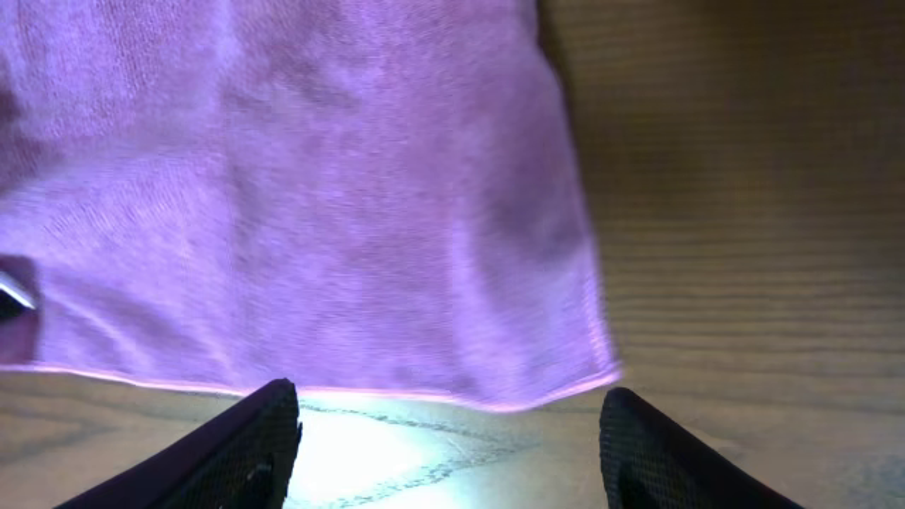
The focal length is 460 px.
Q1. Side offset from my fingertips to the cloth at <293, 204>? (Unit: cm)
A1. left 6.8 centimetres

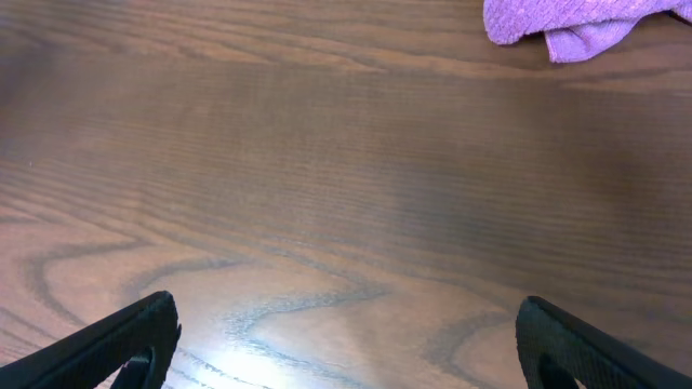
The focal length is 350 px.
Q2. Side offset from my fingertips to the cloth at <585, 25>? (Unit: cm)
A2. right 18.1 centimetres

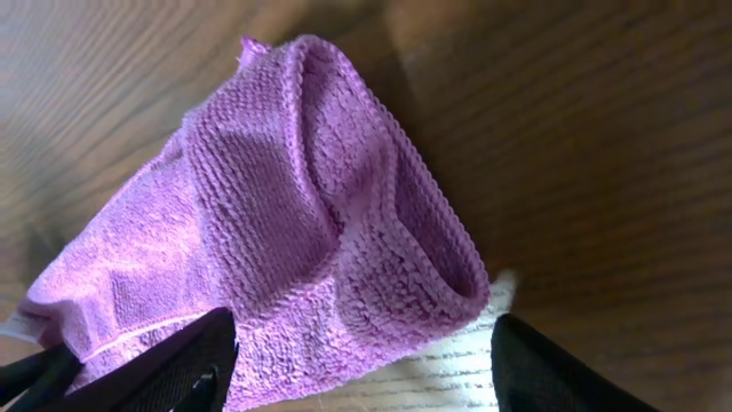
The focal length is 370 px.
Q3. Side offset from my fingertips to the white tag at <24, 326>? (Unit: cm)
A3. left 21.9 centimetres

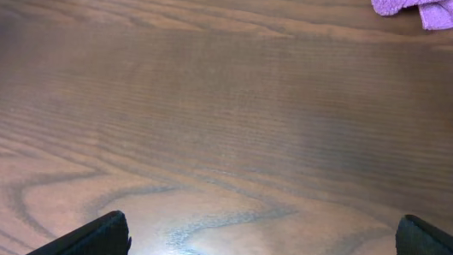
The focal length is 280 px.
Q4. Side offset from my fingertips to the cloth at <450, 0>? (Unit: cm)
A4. right 18.1 centimetres

